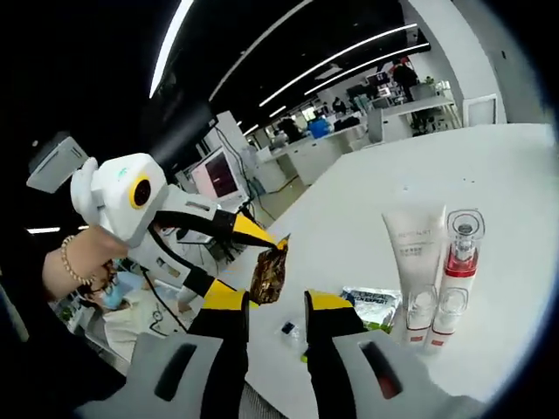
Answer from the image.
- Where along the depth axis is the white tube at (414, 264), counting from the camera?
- It's about 13.7 cm away.
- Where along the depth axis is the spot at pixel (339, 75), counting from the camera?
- It's about 436.0 cm away.
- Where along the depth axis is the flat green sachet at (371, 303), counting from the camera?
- It's about 24.2 cm away.
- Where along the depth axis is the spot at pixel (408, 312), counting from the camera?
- It's about 11.9 cm away.
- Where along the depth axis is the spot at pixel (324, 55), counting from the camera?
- It's about 333.4 cm away.
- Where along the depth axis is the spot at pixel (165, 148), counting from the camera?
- It's about 71.6 cm away.
